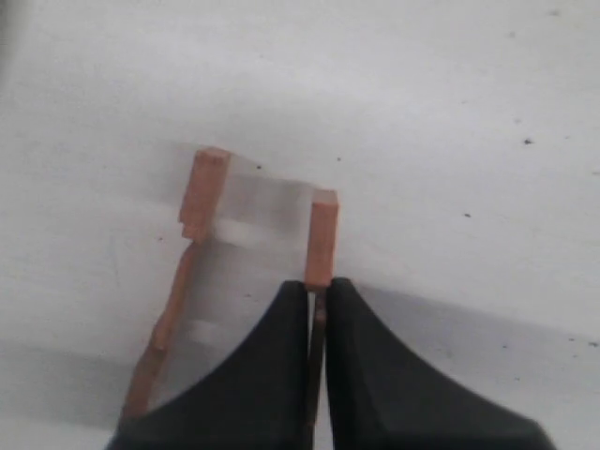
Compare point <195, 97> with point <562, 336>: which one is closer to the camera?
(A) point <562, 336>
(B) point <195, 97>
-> B
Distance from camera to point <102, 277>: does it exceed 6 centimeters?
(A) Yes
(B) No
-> A
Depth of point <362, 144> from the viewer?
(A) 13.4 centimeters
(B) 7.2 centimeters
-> A
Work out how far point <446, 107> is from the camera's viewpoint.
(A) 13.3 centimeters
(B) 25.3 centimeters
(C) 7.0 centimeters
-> A
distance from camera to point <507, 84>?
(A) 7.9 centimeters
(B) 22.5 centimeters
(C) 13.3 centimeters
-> C
